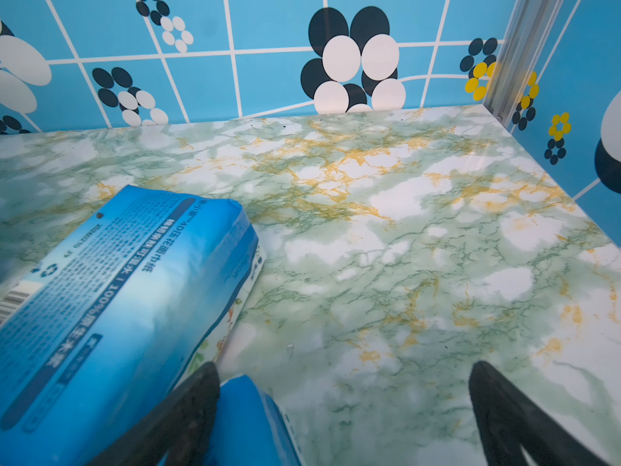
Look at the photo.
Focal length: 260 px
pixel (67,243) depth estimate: 15.6 centimeters
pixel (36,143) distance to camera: 38.2 centimeters
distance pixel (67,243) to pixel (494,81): 54.7 centimeters
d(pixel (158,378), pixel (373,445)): 11.3 centimeters
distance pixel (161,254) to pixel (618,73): 44.5 centimeters
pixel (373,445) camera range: 14.0 centimeters
